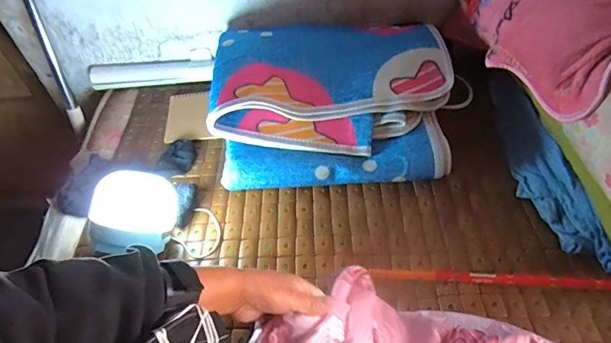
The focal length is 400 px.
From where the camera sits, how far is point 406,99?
2.502 feet

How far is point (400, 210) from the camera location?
0.734 meters

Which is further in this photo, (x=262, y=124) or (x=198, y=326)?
(x=262, y=124)

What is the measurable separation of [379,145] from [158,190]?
0.397 meters

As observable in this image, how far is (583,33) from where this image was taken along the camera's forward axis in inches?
22.53

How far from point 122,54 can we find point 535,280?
999mm

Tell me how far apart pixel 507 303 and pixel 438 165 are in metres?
0.249

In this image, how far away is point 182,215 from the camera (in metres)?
0.734

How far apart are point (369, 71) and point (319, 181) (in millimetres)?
234

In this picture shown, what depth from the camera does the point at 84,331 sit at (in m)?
0.317

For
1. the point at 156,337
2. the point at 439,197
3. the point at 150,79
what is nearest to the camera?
the point at 156,337

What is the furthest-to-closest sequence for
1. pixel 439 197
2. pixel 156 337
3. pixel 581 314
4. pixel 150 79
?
pixel 150 79 → pixel 439 197 → pixel 581 314 → pixel 156 337

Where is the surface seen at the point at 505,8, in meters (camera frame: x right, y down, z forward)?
(0.343, -0.280, 0.692)

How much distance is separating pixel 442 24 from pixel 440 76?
0.734ft

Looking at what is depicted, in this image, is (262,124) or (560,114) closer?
(560,114)

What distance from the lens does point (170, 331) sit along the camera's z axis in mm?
345

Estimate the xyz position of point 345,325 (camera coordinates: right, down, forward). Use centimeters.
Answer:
(4.6, 17.7, 46.3)

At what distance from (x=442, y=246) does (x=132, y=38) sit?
0.826m

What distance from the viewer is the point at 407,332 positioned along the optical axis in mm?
555

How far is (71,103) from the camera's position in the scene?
37.37 inches

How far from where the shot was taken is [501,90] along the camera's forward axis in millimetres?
866

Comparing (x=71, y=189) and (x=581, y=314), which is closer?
(x=581, y=314)

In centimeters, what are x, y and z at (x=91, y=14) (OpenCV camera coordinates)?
(-49.0, -35.9, 92.2)
